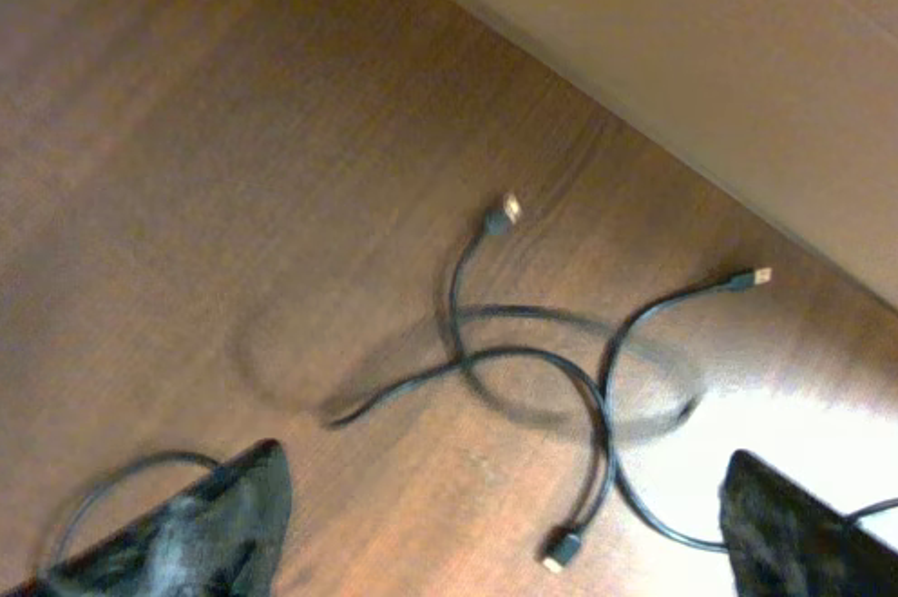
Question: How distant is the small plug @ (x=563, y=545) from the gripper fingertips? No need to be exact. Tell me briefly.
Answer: Distance from the claw tips to the small plug @ (x=563, y=545) is estimated at 32 centimetres.

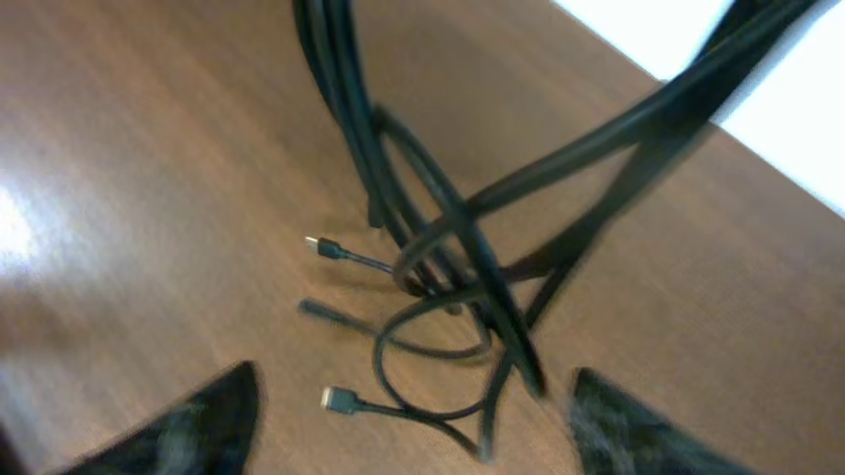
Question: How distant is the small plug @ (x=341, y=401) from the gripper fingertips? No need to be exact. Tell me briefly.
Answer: Distance from the claw tips to the small plug @ (x=341, y=401) is estimated at 28 centimetres.

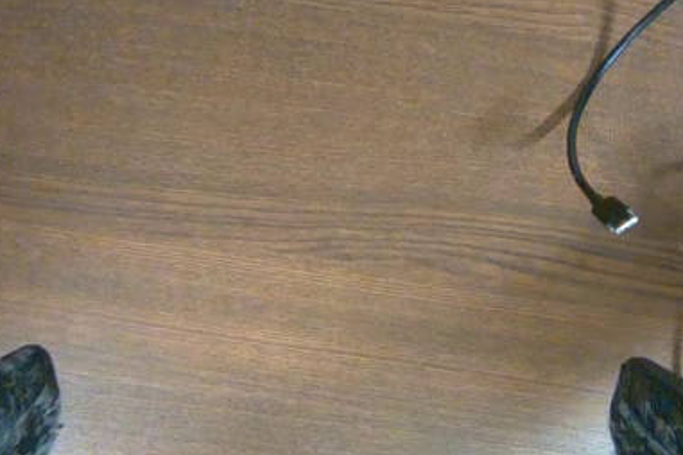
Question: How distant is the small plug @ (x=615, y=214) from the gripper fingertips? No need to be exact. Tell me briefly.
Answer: Distance from the claw tips to the small plug @ (x=615, y=214) is estimated at 34 centimetres.

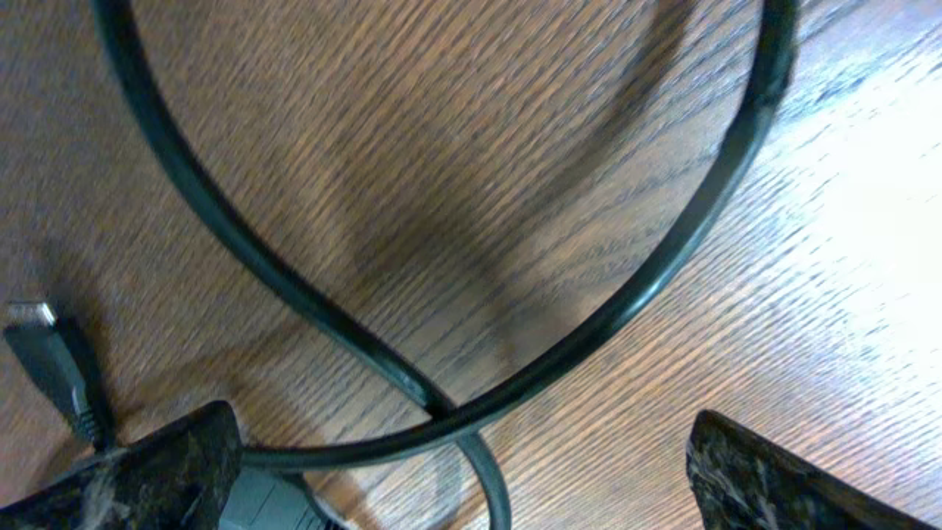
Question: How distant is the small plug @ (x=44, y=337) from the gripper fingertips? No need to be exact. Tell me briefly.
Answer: Distance from the claw tips to the small plug @ (x=44, y=337) is estimated at 12 centimetres.

